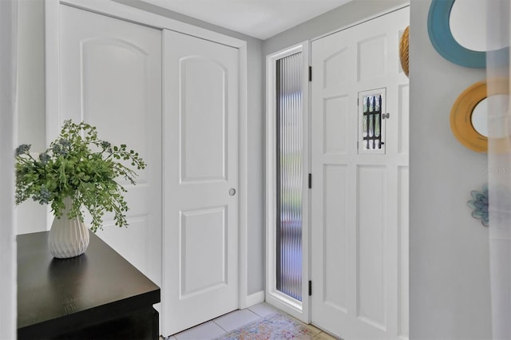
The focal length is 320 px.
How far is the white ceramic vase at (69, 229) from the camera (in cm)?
105.0
